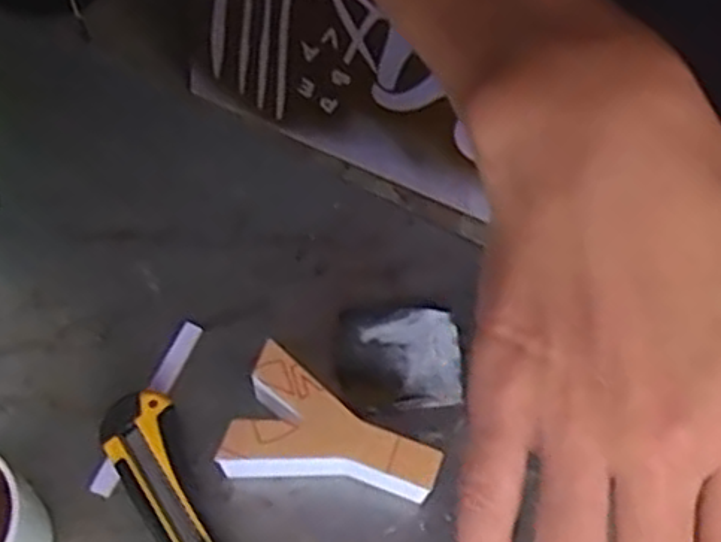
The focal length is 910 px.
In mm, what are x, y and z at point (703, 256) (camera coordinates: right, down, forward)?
(84, -4, 226)

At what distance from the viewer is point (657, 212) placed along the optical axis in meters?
0.226

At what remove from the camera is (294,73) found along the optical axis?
134.6 cm

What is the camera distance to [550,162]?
0.230m

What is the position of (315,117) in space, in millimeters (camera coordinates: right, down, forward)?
(-69, -235, 1391)

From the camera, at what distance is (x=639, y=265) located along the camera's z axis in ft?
0.743

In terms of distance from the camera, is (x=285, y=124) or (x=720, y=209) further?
(x=285, y=124)

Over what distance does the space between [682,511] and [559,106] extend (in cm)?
10.7

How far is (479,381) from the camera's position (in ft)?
0.800

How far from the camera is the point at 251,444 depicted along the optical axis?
469 mm

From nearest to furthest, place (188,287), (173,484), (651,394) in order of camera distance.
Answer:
(651,394)
(173,484)
(188,287)

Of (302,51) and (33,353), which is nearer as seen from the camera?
(33,353)

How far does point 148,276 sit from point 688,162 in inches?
15.23

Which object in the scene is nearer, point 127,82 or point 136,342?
point 136,342

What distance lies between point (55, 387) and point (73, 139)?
100.4cm

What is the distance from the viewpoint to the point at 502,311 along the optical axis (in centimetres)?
24.0

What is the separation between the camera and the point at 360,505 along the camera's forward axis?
50.1 centimetres

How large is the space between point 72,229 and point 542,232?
134.7cm

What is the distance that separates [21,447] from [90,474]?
0.043 m

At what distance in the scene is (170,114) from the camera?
1417 millimetres

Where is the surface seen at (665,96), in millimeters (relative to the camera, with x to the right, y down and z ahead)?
(76, -44, 231)

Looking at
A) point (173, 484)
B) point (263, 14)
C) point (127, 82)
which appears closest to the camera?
point (173, 484)

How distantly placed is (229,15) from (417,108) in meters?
0.300
